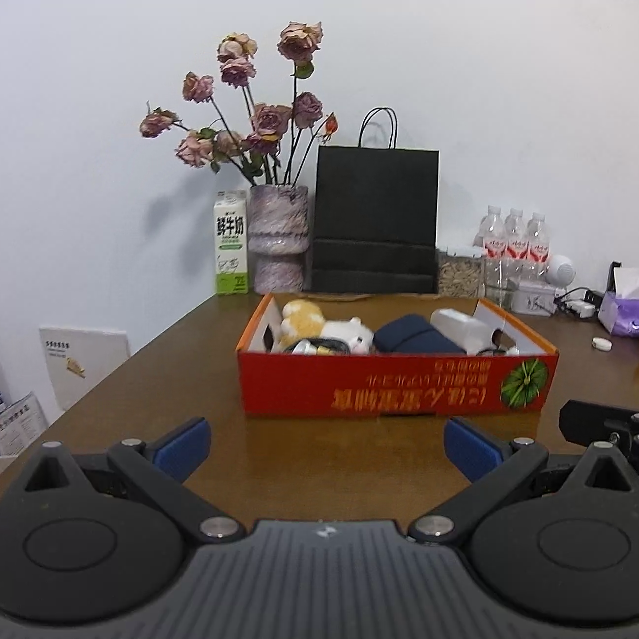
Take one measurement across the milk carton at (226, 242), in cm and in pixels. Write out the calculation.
Real size ≈ 7.4 cm
Opposite edges: (214, 243), (247, 242)
Apparent size = √((247 - 214)² + (243 - 242)²) = 33 px
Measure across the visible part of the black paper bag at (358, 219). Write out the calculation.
Real size ≈ 25.8 cm
Opposite edges: (312, 219), (435, 219)
Apparent size = 435 - 312 = 123 px
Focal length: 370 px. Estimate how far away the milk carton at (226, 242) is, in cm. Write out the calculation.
Depth = focal length × real size / apparent size = 370 × 7.4 / 33 = 83.0 cm
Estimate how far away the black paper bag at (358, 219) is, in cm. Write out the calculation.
Depth = focal length × real size / apparent size = 370 × 25.8 / 123 = 77.6 cm
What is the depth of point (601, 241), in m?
0.782
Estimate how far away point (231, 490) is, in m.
0.258
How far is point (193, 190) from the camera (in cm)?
84.8
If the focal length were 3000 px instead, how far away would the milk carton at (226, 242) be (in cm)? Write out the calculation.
Depth = focal length × real size / apparent size = 3000 × 7.4 / 33 = 672.7 cm
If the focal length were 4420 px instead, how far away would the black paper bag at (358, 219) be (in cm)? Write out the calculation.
Depth = focal length × real size / apparent size = 4420 × 25.8 / 123 = 927.1 cm
